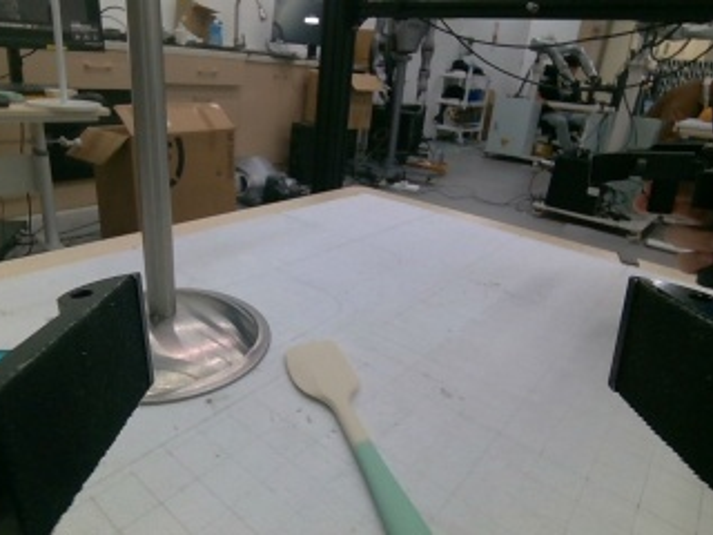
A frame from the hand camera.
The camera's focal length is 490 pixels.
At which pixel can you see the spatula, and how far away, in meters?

column 350, row 422, 0.28 m

